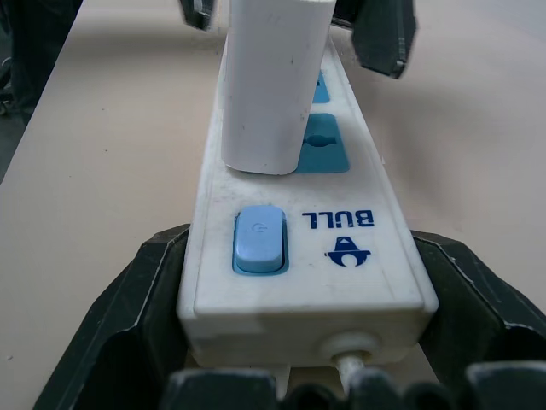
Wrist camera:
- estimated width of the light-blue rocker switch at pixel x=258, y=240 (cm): 1.1
